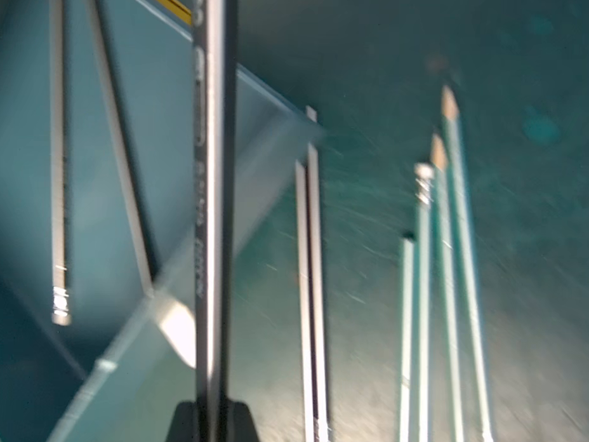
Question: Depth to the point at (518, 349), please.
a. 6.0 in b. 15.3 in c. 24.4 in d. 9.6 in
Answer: d

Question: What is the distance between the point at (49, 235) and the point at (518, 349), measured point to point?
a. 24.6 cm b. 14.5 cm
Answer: a

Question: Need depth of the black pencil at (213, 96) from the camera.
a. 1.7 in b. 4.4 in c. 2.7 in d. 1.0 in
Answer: c

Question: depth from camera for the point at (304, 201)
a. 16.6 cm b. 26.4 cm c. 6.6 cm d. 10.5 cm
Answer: b

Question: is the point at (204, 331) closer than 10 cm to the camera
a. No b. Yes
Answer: b

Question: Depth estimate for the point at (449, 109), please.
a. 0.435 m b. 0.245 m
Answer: b

